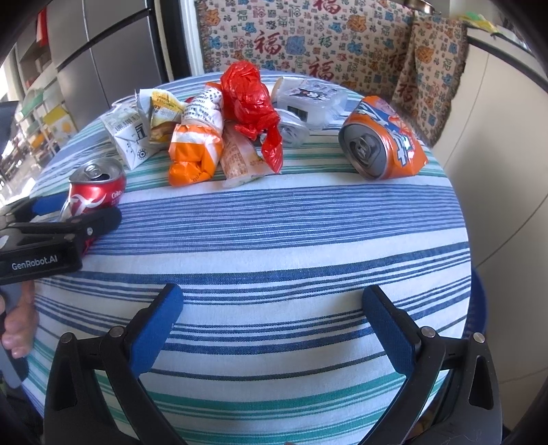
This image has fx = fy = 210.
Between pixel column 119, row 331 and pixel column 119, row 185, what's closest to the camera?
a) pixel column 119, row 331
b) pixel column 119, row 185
a) pixel column 119, row 331
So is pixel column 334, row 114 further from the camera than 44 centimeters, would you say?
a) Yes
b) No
b) No
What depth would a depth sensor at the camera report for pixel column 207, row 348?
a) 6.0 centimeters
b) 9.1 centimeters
b) 9.1 centimeters
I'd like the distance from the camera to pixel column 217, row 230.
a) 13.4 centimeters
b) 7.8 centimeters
a) 13.4 centimeters
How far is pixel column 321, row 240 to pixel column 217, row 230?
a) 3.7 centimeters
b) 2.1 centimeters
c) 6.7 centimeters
c) 6.7 centimeters
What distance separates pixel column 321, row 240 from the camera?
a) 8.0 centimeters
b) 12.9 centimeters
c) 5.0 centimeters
b) 12.9 centimeters
